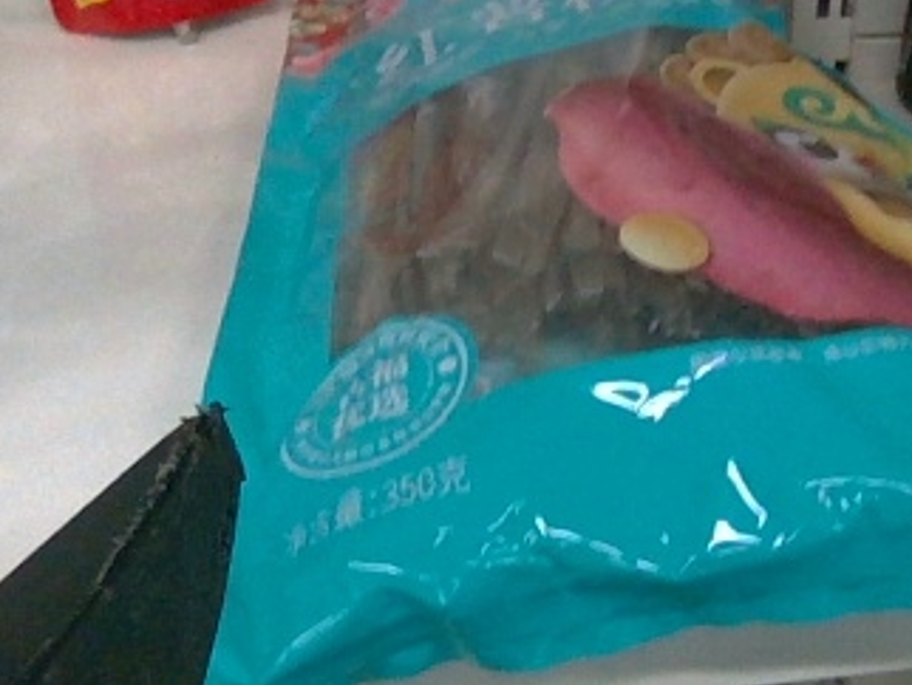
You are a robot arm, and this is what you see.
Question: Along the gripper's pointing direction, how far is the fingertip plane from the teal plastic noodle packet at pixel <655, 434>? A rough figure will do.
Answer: Around 0.09 metres

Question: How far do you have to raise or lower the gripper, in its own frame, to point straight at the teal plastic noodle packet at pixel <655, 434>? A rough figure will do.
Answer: Down: 0.08 metres

